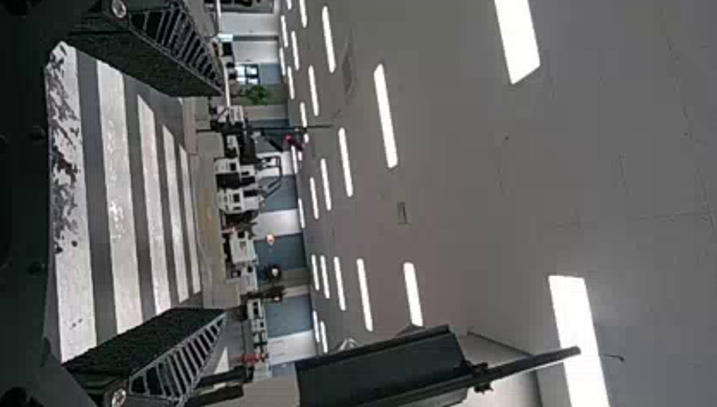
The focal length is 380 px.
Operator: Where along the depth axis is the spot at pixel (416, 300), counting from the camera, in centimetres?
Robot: Approximately 428.6 cm.
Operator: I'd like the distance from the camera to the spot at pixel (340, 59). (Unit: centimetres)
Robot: Approximately 640.9 cm.
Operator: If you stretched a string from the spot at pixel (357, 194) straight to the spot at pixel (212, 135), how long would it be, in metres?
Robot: Approximately 2.751 m.
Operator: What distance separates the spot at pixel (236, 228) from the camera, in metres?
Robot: Approximately 9.010 m.
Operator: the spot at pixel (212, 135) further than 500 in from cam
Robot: No.
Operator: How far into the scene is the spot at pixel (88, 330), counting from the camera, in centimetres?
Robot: Approximately 230.7 cm.
